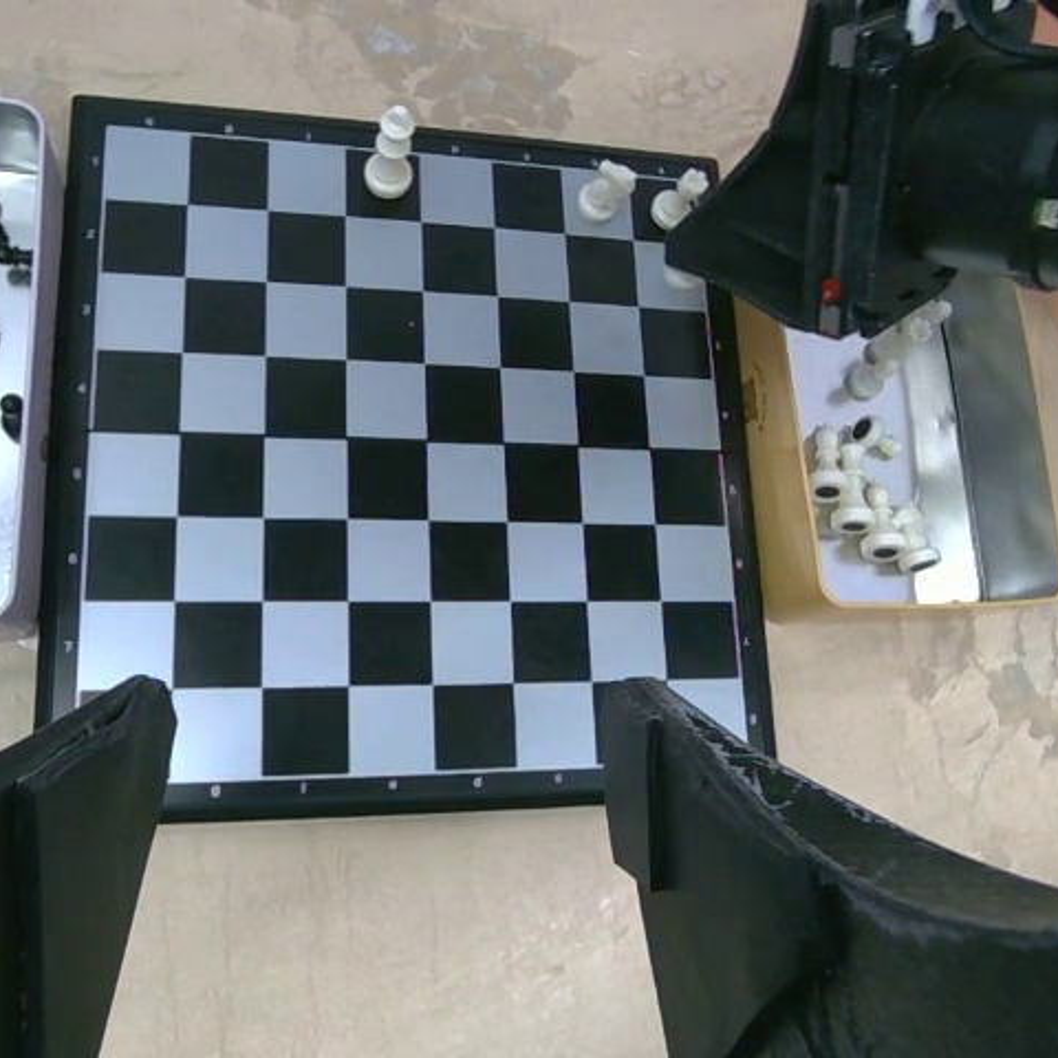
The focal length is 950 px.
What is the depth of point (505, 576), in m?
0.371
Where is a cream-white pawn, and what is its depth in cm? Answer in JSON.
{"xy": [884, 541], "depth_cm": 40.6}
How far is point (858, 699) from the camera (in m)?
0.409
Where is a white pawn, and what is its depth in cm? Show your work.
Location: (384, 170)
Edges: (387, 197), (391, 106)
Size in the image = sqrt((391 - 387)**2 + (197 - 106)**2) = 91 px
True size ~ 3.8 cm
Distance from the camera = focal length * true size / size in the image = 950 * 3.8 / 91 = 39.7 cm
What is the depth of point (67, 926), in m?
0.105
